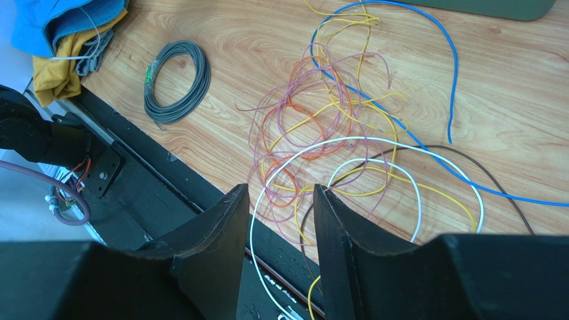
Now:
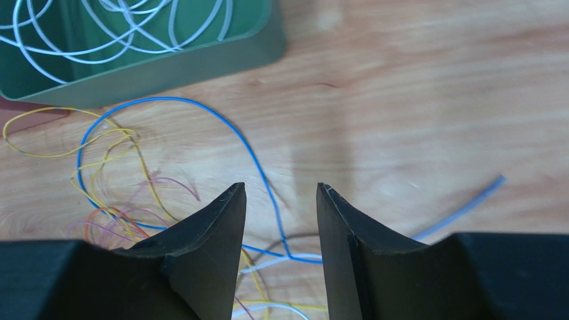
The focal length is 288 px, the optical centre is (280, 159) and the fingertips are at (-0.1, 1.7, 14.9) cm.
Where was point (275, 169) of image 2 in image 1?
[465, 96]
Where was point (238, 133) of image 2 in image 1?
[455, 58]
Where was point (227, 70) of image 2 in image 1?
[480, 11]
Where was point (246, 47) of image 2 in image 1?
out of view
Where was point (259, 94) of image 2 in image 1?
[493, 39]
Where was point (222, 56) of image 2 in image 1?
out of view
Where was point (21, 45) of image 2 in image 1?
out of view
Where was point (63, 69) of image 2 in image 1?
out of view
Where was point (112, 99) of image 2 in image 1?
out of view
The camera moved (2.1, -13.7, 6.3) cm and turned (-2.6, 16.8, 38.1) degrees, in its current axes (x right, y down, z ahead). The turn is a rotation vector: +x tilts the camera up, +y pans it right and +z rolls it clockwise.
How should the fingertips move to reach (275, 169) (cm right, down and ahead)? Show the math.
Same point in image 1: (465, 96)
Lens distortion: small
Corrected for the turn = (465, 96) rotated by (2.6, -16.8, -38.1) degrees = (297, 23)
Parallax in y = 23 − 169 = -146 px
Pixels from centre = 23 − 159 = -136 px
Depth = (focal length × move down − pixels from centre × move ahead) ÷ parallax = (288 × (-13.7) − (-136) × 6.3) ÷ (-146) = (-3945.6 − (-856.8)) ÷ (-146) = -3088.8 ÷ (-146) = 21.2 cm
Right of the camera = (x − centre x) × depth ÷ focal length = (275 − 280) × 21.2 ÷ 288 = -0.4 cm
Down from the camera = (y − centre y) × depth ÷ focal length = (169 − 159) × 21.2 ÷ 288 = 0.7 cm
Offset = (right, down, depth) − fingertips = (-0.4, 0.7, 21.2) − (-0.1, 1.7, 14.9) = (-0.3, -1.0, 6.3) cm
Would closing now pinch that exact spot? no
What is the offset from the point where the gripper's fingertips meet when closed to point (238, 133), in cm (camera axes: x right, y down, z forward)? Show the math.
Same point in image 1: (455, 58)
Lens distortion: small
Corrected for the turn = (455, 58) rotated by (2.6, -16.8, -38.1) degrees = (269, -3)
Parallax in y = -3 − 133 = -136 px
Pixels from centre = -3 − 159 = -162 px
Depth = (focal length × move down − pixels from centre × move ahead) ÷ parallax = (288 × (-13.7) − (-162) × 6.3) ÷ (-136) = (-3945.6 − (-1020.6)) ÷ (-136) = -2925 ÷ (-136) = 21.5 cm
Right of the camera = (x − centre x) × depth ÷ focal length = (238 − 280) × 21.5 ÷ 288 = -3.1 cm
Down from the camera = (y − centre y) × depth ÷ focal length = (133 − 159) × 21.5 ÷ 288 = -1.9 cm
Offset = (right, down, depth) − fingertips = (-3.1, -1.9, 21.5) − (-0.1, 1.7, 14.9) = (-3.0, -3.6, 6.6) cm
Would closing now pinch that exact spot? no
